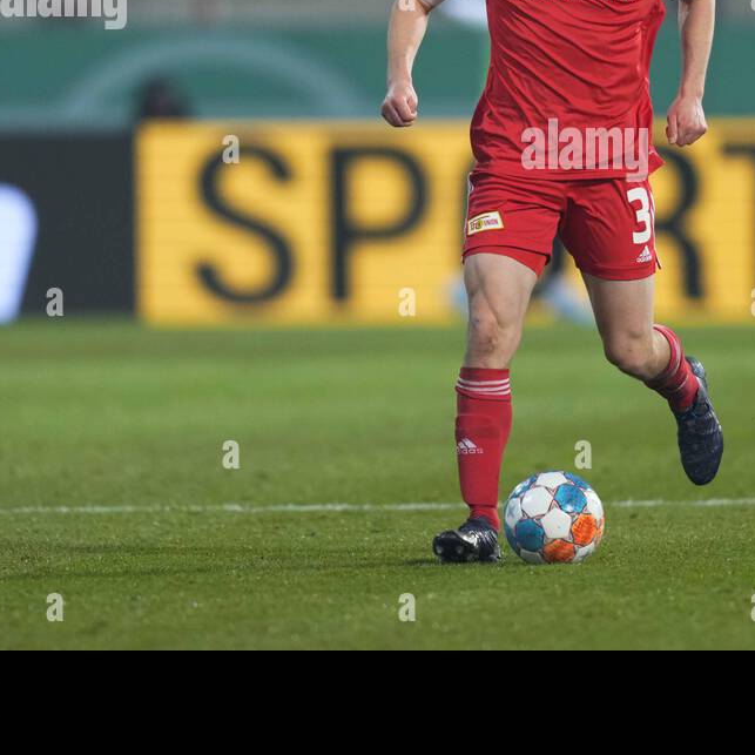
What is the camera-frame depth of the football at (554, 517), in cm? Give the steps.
Opposite edges: (503, 517), (605, 517)
Real size across the view ≈ 28.8 cm
Apparent size = 605 - 503 = 102 px
Focal length ≈ 2630 px
Distance from the camera = focal length · real size / apparent size = 2630 · 28.8 / 102 = 742.6 cm
